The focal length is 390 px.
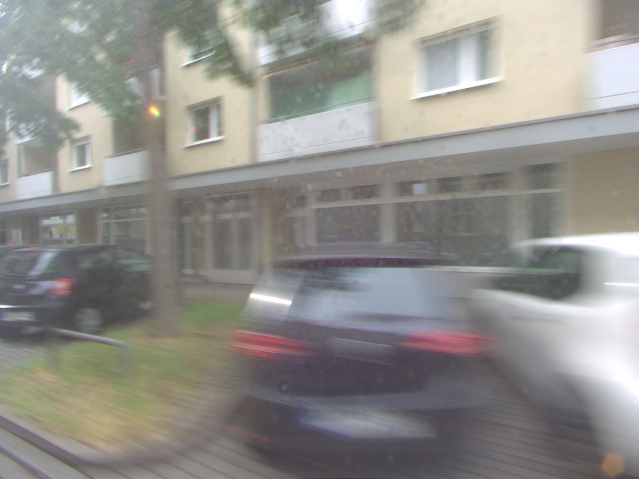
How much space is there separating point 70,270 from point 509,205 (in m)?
8.35

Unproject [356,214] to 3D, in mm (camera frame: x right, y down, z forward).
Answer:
(999, -641, 10570)

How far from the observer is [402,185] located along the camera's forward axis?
9774 millimetres

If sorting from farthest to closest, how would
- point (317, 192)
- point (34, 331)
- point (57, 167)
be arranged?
point (57, 167)
point (317, 192)
point (34, 331)

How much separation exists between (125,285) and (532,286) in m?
6.64

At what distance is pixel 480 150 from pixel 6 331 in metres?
8.72

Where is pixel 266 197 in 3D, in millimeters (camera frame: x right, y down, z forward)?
(-1622, -1245, 12306)

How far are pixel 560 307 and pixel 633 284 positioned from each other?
2.38ft

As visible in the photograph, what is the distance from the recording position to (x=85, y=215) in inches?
748

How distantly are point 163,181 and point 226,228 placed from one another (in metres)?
8.81

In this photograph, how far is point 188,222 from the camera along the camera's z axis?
52.4ft

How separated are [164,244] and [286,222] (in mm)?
7759

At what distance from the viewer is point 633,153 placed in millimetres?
7094

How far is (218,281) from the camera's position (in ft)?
44.5

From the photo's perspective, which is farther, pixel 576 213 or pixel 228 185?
pixel 228 185

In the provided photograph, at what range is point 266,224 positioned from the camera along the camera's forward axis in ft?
40.4

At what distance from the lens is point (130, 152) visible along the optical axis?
15.9 meters

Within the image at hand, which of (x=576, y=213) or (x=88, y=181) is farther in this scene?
(x=88, y=181)

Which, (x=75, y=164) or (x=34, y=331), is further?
(x=75, y=164)

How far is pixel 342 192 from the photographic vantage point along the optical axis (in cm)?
1235

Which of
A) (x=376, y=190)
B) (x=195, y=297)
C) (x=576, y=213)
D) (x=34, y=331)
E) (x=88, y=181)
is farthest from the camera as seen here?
(x=88, y=181)

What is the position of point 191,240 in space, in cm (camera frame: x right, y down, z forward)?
(-494, 3, 1558)

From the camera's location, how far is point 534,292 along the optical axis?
346 cm
